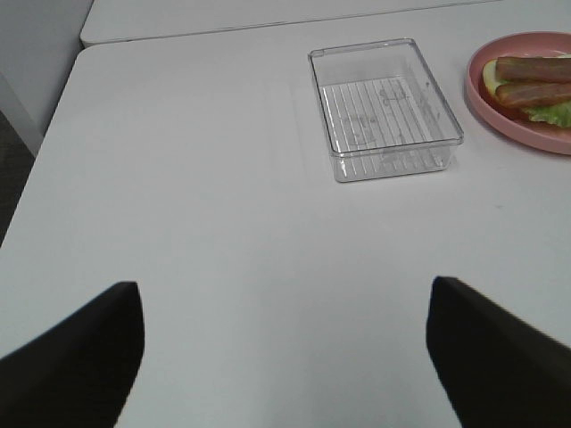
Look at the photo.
The distance from the gripper fingertips to the plate seen at (548, 137) is what?
44.9 cm
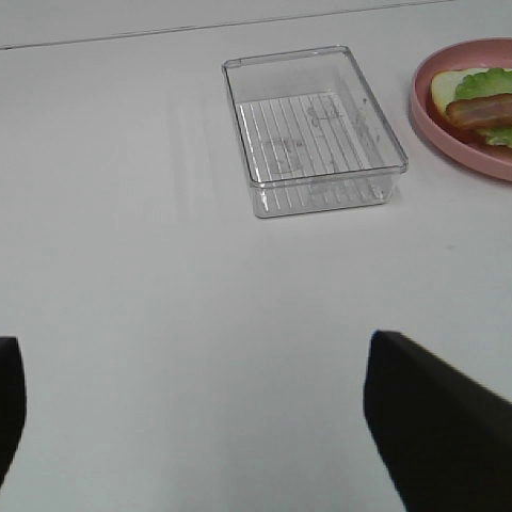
The distance from the gripper fingertips to the plate seen at (507, 164) is what?
44.9 cm
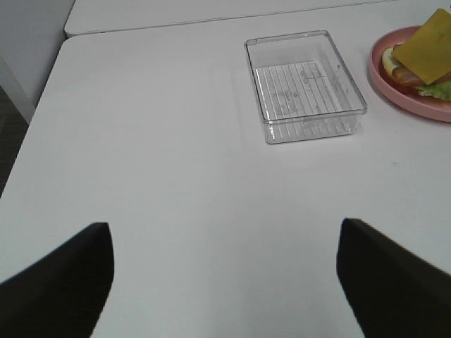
The distance from the gripper fingertips to the plate seen at (425, 105) is what?
44.8 cm
